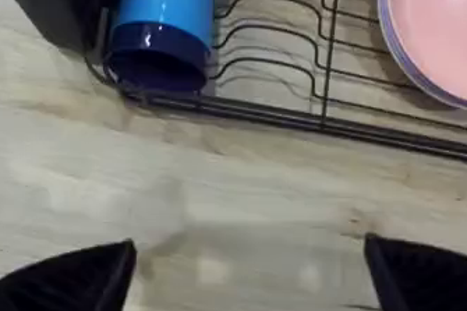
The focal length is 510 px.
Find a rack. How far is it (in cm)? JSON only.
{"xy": [307, 76], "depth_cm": 45.1}
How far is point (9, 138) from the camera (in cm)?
41.0
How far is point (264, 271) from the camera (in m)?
0.43
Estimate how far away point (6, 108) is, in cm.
41.2
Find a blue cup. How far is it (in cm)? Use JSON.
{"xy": [161, 39], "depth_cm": 34.1}
